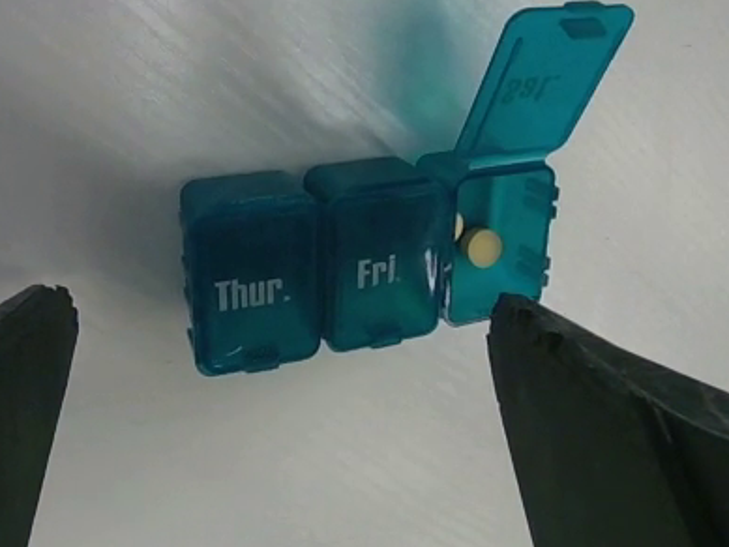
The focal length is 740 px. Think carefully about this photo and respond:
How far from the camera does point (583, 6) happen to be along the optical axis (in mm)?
136

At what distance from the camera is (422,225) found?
0.531ft

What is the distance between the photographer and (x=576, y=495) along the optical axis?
0.360ft

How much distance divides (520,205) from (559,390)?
0.066m

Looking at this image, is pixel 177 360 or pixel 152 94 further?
pixel 177 360

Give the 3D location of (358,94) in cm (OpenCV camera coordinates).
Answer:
(-0.1, -4.1, 16.5)

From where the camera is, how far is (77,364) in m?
0.167

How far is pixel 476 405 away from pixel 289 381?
6.2 cm

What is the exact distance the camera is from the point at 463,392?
0.221 m

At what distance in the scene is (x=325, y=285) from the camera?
159mm

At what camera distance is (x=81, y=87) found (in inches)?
5.51

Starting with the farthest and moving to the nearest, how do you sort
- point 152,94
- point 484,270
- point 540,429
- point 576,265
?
point 576,265, point 484,270, point 152,94, point 540,429

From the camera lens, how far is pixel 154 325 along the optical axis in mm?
170

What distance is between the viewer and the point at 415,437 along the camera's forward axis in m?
0.221

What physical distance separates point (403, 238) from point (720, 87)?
111 mm

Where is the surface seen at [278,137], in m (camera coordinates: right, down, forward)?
(-0.019, -0.030, 0.162)

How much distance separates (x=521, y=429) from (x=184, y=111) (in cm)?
9.1

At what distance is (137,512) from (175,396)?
36mm

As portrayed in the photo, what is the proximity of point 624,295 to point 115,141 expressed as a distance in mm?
157

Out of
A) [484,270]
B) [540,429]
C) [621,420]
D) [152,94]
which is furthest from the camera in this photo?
[484,270]

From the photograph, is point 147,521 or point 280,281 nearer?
point 280,281

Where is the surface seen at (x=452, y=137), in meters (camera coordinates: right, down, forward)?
(0.021, -0.033, 0.180)

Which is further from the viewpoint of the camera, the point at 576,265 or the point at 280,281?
the point at 576,265
